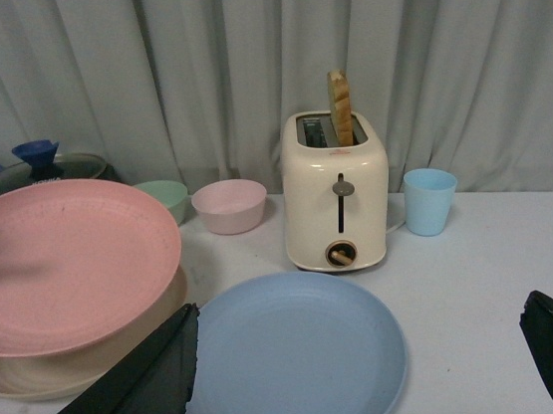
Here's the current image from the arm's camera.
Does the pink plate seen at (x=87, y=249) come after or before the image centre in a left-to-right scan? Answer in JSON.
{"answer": "before"}
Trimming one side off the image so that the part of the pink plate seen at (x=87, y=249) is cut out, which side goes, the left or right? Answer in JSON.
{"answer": "left"}
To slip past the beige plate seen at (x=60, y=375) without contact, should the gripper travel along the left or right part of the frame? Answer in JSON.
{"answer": "right"}
